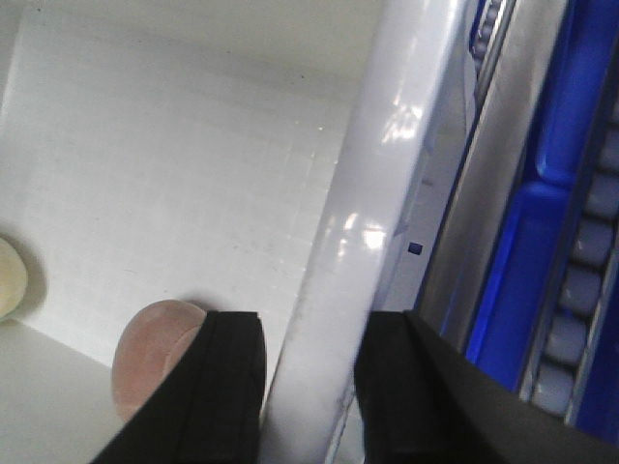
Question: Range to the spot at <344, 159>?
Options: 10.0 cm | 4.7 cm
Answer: 10.0 cm

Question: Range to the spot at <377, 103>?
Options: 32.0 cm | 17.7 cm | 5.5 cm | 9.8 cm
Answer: 9.8 cm

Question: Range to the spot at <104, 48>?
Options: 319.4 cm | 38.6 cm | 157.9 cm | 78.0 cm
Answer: 38.6 cm

